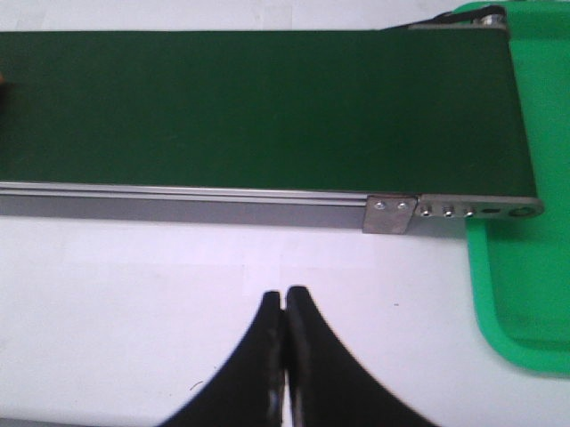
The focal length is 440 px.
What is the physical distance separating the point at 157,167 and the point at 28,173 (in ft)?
0.321

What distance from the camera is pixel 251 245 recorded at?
370 millimetres

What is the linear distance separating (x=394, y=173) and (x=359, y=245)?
78mm

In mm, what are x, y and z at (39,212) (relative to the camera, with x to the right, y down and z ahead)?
(-219, 8, 400)

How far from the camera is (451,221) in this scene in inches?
14.28

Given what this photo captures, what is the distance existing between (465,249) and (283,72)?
0.203 m

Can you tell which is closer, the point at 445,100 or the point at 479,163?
the point at 479,163

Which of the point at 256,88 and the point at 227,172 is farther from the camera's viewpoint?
the point at 256,88

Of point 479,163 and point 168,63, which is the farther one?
point 168,63

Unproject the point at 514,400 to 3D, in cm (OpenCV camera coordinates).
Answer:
(15.9, 13.5, 30.3)

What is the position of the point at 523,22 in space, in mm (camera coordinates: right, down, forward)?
(225, -169, 414)

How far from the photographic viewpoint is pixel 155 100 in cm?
35.1

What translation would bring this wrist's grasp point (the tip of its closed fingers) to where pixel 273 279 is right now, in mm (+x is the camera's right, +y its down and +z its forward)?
(-10, 30, 238)

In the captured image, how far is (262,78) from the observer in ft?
1.152

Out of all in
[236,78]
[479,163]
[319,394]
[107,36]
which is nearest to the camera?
[319,394]

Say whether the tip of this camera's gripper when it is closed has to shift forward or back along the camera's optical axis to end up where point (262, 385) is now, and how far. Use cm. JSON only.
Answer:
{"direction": "back", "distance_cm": 4.5}

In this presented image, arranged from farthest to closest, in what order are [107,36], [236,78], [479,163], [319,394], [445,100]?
[107,36], [236,78], [445,100], [479,163], [319,394]

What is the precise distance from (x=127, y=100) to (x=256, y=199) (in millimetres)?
135

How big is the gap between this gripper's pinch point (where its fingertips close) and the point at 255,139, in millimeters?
228

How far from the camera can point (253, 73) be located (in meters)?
0.354

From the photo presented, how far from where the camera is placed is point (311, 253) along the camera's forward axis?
361mm

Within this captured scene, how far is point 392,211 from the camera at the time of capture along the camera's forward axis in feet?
1.042

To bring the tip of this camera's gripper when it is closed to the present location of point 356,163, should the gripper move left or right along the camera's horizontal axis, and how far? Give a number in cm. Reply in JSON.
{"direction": "right", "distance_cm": 5.0}

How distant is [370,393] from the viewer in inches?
2.68

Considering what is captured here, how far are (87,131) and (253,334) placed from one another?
305mm

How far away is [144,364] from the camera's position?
0.335m

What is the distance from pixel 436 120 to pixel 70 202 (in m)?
0.321
